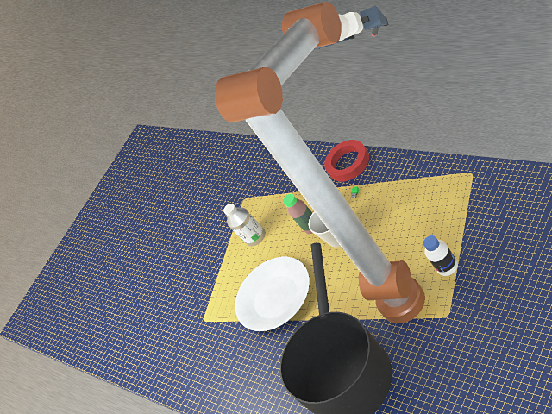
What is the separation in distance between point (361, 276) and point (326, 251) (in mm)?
281

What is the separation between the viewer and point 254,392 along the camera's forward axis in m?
1.881

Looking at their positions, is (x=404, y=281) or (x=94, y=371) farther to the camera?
(x=94, y=371)

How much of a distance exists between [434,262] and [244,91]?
2.062 ft

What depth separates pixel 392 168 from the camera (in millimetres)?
2060

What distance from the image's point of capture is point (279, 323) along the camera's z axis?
1.934m

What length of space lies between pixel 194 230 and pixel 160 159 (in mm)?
367

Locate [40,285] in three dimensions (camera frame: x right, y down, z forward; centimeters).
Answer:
(-69.4, 23.0, 252.0)

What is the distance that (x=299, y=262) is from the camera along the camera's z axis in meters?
2.007

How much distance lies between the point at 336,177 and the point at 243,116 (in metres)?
0.755

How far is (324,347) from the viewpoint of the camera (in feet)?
5.997

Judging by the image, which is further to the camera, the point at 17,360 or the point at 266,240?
the point at 17,360

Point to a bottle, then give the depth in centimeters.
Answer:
(244, 225), 209.5 centimeters

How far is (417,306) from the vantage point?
1.763 metres

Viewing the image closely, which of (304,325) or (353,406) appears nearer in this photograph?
(353,406)

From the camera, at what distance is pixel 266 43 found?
3.870m

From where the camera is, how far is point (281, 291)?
200.8 centimetres

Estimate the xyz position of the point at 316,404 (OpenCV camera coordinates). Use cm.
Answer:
(7.7, 37.8, 164.1)
